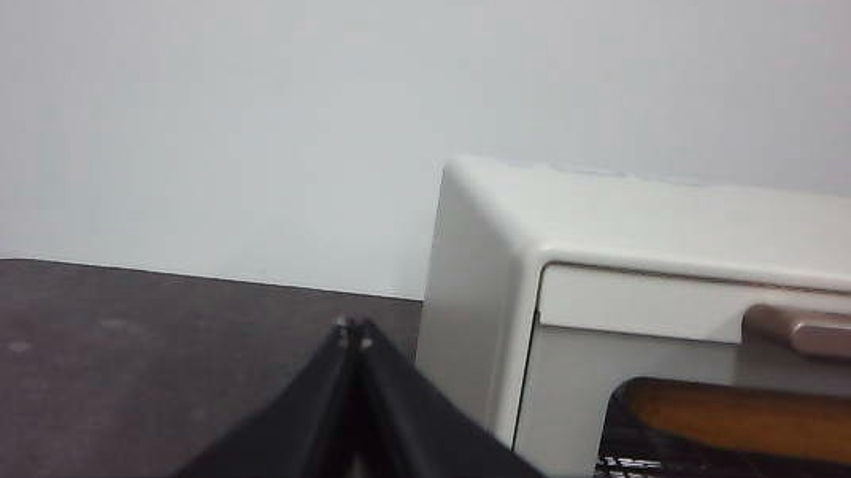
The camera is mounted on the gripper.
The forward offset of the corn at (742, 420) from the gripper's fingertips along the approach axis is 16.3 centimeters.
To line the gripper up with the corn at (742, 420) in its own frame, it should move 17.1 centimeters right and 13.5 centimeters down.
